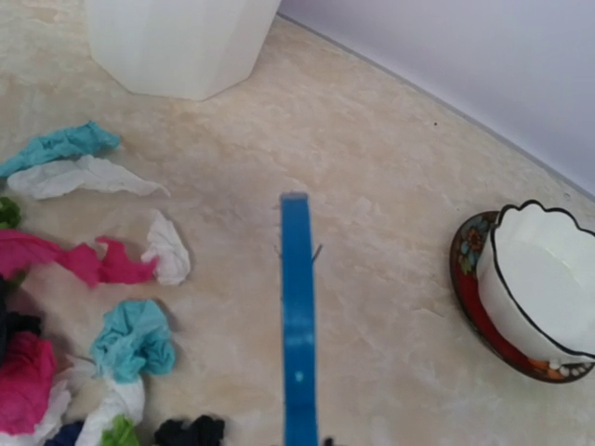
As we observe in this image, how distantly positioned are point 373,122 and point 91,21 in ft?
0.912

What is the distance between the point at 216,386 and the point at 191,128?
0.216m

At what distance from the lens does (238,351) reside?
0.951 ft

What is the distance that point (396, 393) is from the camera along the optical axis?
0.302 metres

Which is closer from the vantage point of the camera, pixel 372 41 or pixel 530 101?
pixel 530 101

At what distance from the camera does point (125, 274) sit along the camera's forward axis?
288mm

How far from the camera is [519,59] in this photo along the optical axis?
0.476 meters

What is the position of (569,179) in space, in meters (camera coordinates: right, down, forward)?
(0.340, -0.054, 0.533)

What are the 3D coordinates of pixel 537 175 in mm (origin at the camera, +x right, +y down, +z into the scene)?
(276, -54, 497)

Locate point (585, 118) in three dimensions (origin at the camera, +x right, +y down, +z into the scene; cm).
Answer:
(33.2, -11.9, 48.2)

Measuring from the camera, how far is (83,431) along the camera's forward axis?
0.718ft

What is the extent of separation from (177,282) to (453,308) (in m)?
0.209

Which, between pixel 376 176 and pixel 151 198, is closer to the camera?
pixel 151 198

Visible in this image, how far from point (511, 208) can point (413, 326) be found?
12.7cm

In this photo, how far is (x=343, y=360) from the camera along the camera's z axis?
0.306 m

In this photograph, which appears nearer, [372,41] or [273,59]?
[273,59]

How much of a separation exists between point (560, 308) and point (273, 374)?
0.812ft

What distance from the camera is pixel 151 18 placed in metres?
0.327

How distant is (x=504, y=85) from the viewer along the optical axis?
1.654ft

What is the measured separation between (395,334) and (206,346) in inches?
5.24

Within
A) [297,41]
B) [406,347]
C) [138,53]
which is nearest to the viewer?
[406,347]

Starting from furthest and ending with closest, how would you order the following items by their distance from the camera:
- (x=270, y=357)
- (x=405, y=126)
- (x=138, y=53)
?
(x=405, y=126)
(x=138, y=53)
(x=270, y=357)

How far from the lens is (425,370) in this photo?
317 mm
